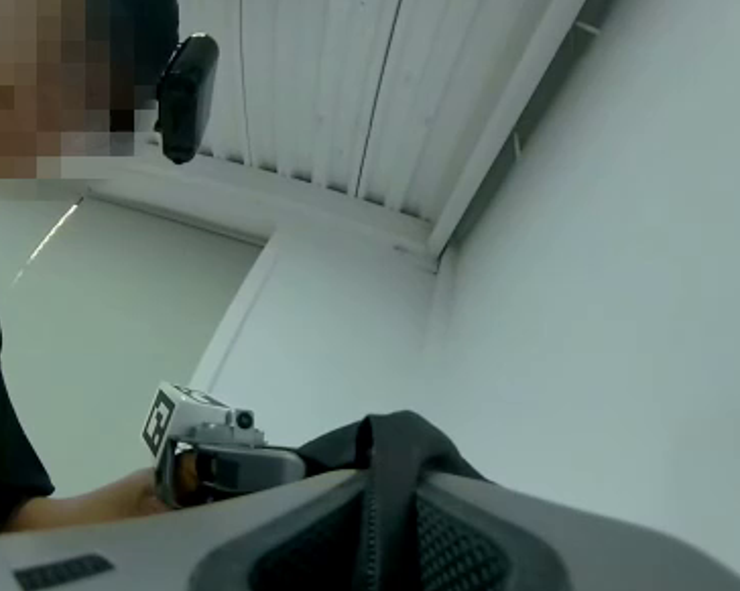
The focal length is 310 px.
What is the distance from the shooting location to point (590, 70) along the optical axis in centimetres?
77.4

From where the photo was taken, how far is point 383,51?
1.183 metres

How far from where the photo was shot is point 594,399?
460 mm

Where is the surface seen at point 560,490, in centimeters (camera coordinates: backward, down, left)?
(-44.0, 35.4, -34.7)

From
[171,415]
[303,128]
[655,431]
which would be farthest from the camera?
[303,128]

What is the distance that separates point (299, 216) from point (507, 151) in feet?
3.920

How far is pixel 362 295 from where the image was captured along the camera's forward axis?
1618 millimetres

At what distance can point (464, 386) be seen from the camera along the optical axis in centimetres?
103.7

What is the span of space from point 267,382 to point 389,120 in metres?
1.387

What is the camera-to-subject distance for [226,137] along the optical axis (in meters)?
1.733

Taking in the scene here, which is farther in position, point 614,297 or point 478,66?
point 478,66

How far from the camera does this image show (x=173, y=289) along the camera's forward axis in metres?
1.633

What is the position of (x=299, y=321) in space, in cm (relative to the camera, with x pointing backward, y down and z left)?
(-147.4, 12.7, 34.2)

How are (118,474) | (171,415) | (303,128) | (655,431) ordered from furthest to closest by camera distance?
(303,128) → (118,474) → (655,431) → (171,415)

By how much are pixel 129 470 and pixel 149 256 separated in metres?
1.247

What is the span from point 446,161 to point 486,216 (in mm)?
373

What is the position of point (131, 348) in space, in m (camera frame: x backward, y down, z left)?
(-1.405, 0.263, 1.282)

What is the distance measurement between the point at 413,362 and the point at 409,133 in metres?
1.159

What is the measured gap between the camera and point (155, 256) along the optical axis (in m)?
1.727

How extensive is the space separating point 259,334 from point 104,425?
0.935 meters

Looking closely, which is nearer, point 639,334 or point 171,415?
point 171,415

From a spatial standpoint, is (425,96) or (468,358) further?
(425,96)

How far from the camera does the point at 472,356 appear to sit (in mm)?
1075
